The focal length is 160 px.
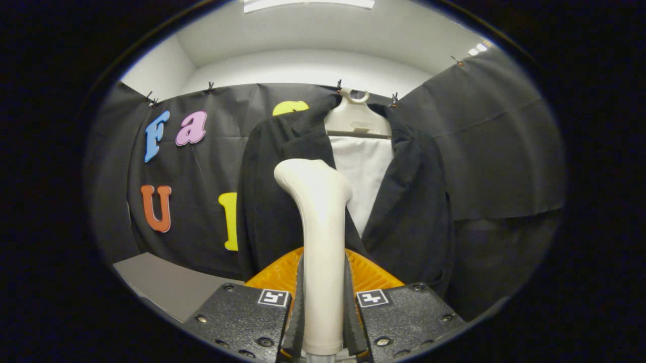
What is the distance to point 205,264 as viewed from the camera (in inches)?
21.24

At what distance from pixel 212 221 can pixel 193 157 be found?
36.5cm

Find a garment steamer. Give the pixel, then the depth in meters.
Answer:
[319,242], 0.110 meters

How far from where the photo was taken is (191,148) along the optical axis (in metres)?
0.568

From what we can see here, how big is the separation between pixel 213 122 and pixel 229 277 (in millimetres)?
892

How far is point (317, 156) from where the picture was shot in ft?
0.770

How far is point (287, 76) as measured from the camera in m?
0.748

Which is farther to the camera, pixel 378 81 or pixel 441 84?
pixel 378 81

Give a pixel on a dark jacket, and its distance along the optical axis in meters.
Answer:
[282,201], 0.219 meters

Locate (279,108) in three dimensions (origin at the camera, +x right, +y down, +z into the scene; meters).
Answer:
(-0.236, -0.422, 0.691)

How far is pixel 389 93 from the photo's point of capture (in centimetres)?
89.4

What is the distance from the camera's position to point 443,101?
0.475 meters

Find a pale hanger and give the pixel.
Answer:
(356, 117)

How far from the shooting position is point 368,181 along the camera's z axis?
0.819 feet

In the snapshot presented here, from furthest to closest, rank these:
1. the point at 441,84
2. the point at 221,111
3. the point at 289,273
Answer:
1. the point at 221,111
2. the point at 441,84
3. the point at 289,273

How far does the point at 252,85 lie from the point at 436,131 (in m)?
0.969

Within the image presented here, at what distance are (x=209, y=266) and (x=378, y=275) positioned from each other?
2.901 ft

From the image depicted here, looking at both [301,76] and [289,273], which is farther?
[301,76]

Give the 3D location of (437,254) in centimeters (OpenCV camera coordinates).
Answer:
(20.3, 15.0, 22.1)

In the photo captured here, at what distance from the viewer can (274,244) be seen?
0.206 m
